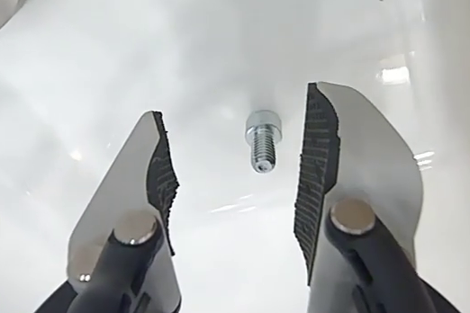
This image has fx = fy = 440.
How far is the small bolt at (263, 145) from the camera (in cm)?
14.7
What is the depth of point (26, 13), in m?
0.126
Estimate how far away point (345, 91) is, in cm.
11.5
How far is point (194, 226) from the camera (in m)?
0.193
